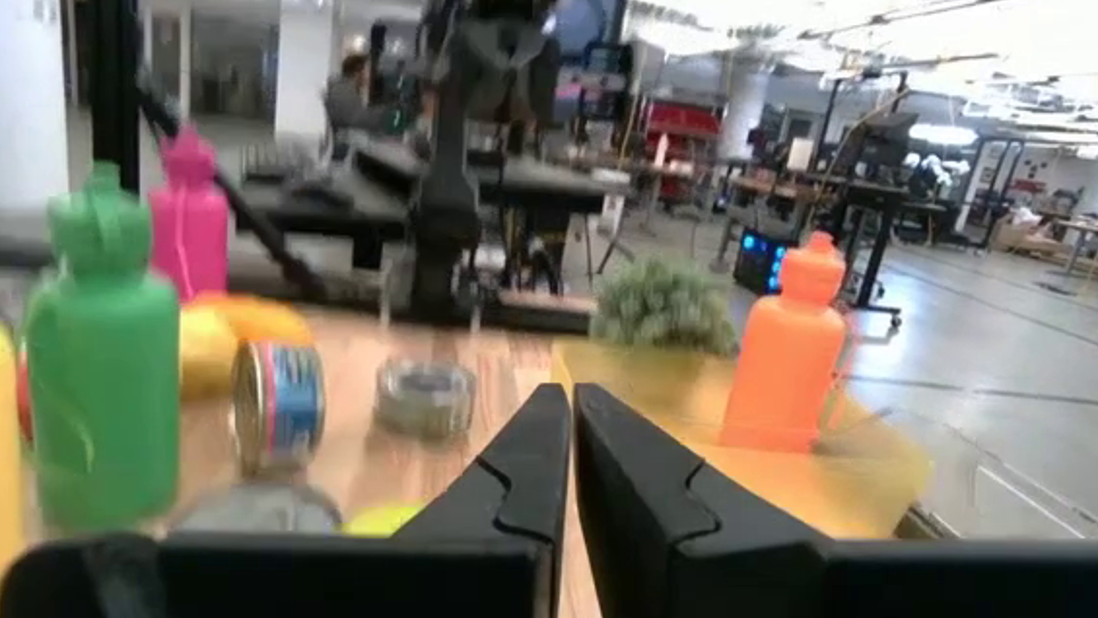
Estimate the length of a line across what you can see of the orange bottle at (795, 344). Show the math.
True size: about 7.0 cm
Edges: (747, 332), (837, 355)
Size in pixels = sqrt((837 - 747)^2 + (355 - 332)^2) = 93 px
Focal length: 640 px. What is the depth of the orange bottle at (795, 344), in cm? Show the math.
Distance from the camera = focal length * true size / size in pixels = 640 * 7.0 / 93 = 48.2 cm
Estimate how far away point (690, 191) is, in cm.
561.4
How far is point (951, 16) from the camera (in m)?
4.995
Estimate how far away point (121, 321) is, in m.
0.323
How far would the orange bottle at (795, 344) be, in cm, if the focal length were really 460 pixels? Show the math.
Distance from the camera = focal length * true size / size in pixels = 460 * 7.0 / 93 = 34.6 cm
